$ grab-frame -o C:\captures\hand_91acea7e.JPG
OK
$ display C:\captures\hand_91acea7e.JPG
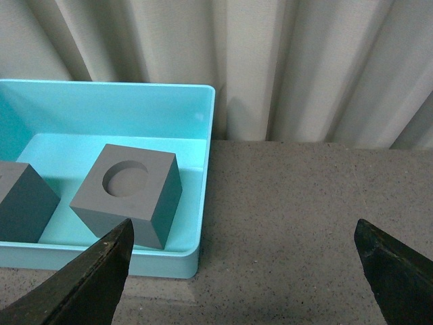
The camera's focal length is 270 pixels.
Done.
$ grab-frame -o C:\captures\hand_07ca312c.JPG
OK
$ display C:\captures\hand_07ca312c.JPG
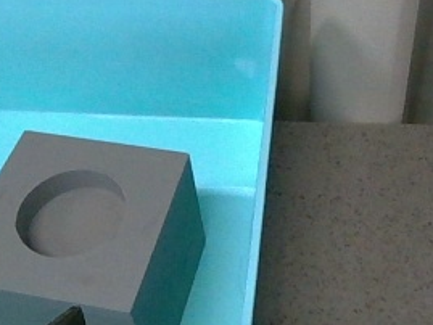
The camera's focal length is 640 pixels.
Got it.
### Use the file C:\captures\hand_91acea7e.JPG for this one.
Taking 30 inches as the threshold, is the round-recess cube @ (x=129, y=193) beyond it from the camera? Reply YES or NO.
NO.

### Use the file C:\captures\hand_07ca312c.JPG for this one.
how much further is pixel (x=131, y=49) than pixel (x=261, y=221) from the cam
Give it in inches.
Behind pixel (x=261, y=221), at a greater camera distance, sits pixel (x=131, y=49), by 6 inches.

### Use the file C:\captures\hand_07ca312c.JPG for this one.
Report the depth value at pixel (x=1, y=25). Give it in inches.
The camera sees pixel (x=1, y=25) at a depth of 16 inches.

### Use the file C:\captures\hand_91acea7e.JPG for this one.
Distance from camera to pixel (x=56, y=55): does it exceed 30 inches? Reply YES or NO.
NO.

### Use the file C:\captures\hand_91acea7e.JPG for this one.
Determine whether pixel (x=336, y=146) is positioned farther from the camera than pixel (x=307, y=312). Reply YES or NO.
YES.

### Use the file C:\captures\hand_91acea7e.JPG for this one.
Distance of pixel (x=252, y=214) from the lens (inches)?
The distance from the camera to pixel (x=252, y=214) is 14 inches.

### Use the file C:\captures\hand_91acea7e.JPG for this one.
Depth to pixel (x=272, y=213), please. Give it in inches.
The estimated depth of pixel (x=272, y=213) from the camera is 14 inches.

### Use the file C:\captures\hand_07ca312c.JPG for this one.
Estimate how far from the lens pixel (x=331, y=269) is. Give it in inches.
Seen from the camera, pixel (x=331, y=269) lies at a depth of 14 inches.

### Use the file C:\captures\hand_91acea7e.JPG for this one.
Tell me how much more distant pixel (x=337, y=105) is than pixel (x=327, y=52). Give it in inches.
The offset in depth of pixel (x=337, y=105) relative to pixel (x=327, y=52) is 2 inches.

